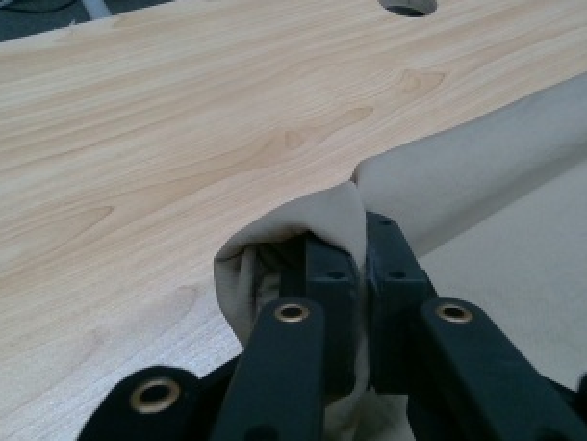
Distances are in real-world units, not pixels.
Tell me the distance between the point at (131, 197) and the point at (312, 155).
about 10.0cm
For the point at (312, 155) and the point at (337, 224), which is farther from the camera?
the point at (312, 155)
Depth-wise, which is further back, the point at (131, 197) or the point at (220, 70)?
the point at (220, 70)
